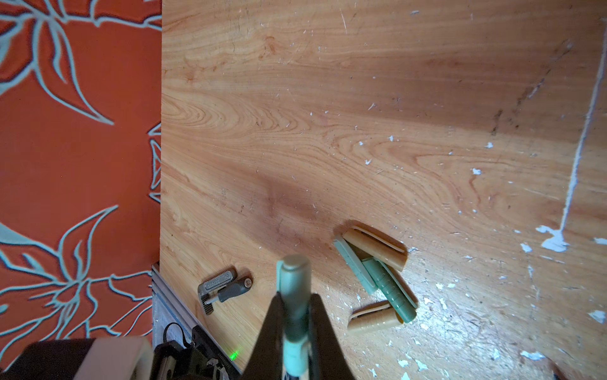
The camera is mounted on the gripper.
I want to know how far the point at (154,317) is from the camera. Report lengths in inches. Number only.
22.6
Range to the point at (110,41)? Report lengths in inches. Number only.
15.3
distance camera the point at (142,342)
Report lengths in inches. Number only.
4.0
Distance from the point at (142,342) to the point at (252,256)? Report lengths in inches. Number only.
8.4
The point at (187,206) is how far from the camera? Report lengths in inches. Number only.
16.1
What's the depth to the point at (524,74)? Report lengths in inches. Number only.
5.4
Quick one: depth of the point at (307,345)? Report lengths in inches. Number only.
3.7
